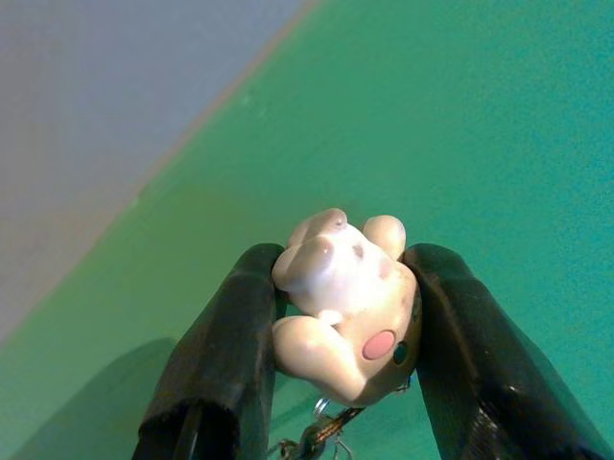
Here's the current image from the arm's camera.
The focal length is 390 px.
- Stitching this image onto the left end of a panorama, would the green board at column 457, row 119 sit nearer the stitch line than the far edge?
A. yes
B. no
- A
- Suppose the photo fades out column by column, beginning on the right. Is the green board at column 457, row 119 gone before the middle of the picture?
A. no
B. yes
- B
